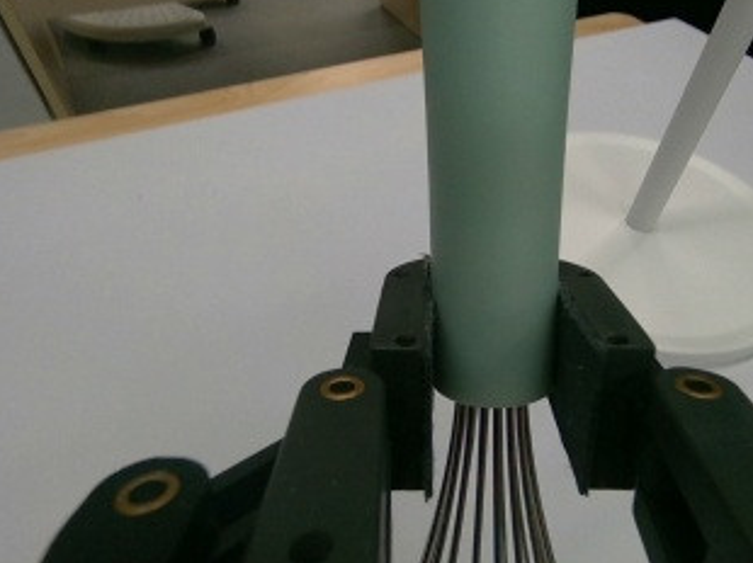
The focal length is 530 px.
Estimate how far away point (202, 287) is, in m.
0.297
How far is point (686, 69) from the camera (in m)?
0.529
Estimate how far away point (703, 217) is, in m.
0.358
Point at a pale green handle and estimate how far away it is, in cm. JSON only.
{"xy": [499, 25], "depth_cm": 7.5}
